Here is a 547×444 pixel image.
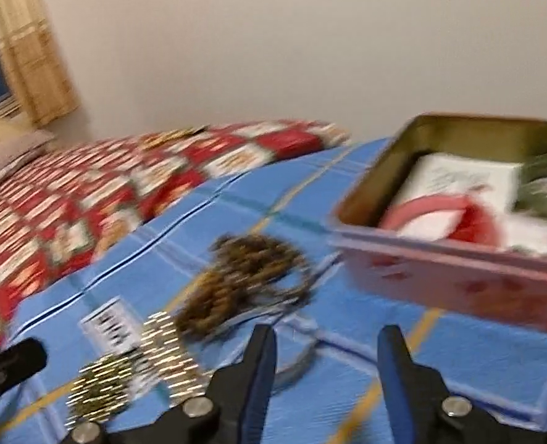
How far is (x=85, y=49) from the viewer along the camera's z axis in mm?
1905

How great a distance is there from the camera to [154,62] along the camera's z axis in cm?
193.5

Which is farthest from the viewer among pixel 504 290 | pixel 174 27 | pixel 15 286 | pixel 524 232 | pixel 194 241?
pixel 174 27

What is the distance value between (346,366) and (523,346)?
8.8 cm

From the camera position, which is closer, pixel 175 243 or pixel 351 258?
pixel 351 258

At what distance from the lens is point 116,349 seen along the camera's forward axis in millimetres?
232

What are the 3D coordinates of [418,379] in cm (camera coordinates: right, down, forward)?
(3.7, 4.1, 8.7)

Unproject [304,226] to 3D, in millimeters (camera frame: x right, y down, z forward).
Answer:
(23, 3, 280)

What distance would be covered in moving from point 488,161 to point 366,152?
116 millimetres

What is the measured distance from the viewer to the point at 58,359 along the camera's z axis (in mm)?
224

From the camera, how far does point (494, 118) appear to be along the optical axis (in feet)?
0.775

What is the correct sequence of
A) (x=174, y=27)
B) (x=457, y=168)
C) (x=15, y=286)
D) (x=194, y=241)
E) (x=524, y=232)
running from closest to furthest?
(x=524, y=232) → (x=457, y=168) → (x=194, y=241) → (x=15, y=286) → (x=174, y=27)

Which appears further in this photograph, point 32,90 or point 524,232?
point 32,90

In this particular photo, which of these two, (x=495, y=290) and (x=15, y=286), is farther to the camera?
(x=15, y=286)

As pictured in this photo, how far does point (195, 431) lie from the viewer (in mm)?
68

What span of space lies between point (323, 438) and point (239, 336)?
8.5cm

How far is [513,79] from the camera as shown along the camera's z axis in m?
0.965

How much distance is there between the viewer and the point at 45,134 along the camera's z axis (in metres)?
1.595

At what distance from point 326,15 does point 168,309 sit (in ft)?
4.272

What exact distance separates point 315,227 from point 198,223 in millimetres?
109

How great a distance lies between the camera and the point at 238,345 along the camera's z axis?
0.207 meters

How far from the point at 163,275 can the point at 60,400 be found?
124 millimetres

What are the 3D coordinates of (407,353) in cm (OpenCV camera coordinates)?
(3.8, 3.8, 9.9)
